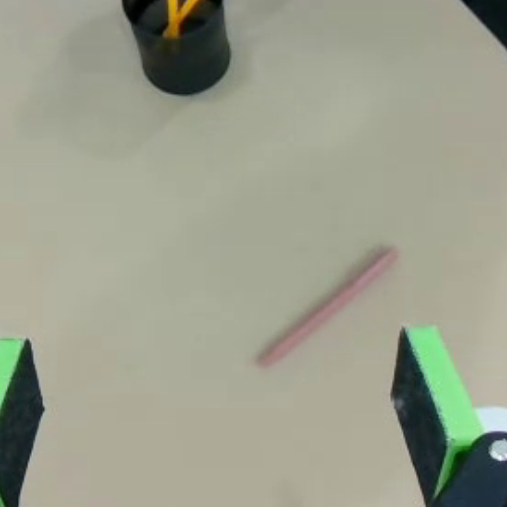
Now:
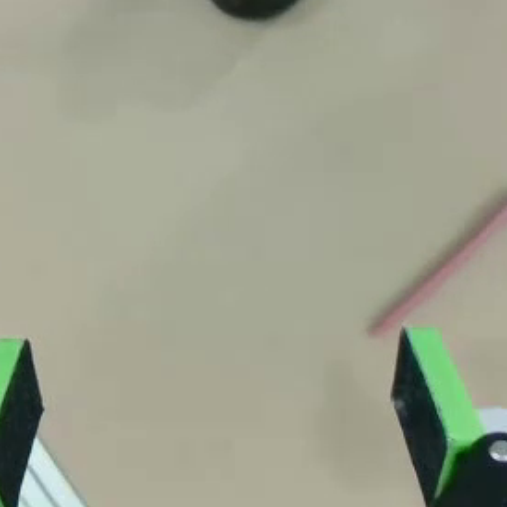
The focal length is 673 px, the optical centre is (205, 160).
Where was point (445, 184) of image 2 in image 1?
[329, 239]
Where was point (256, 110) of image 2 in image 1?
[173, 168]
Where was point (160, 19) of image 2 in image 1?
[100, 88]
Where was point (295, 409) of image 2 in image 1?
[187, 427]
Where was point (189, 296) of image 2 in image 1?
[101, 321]
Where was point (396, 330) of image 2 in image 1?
[281, 361]
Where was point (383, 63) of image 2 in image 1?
[284, 138]
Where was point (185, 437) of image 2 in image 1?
[87, 447]
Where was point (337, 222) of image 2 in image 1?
[235, 266]
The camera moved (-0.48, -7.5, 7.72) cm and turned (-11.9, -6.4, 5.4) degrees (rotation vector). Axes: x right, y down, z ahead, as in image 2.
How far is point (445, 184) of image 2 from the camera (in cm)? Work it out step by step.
Same point in image 1: (329, 239)
Lens distortion: too large to triangulate
Estimated depth ≈ 44.5 cm
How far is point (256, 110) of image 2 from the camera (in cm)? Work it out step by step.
Same point in image 1: (173, 168)
Lens distortion: small
With the camera's turn undone = (173, 168) rotated by (11.9, 6.4, -5.4) degrees = (243, 26)
Parallax in y = 26 - 110 = -84 px
Pixels from centre = 26 - 160 = -134 px
Depth = (focal length × move down - pixels from centre × move ahead) / parallax = (673 × (-7.5) - (-134) × 7.72) / (-84) = (-5047.5 - (-1034.48)) / (-84) = -4013.02 / (-84) = 47.8 cm
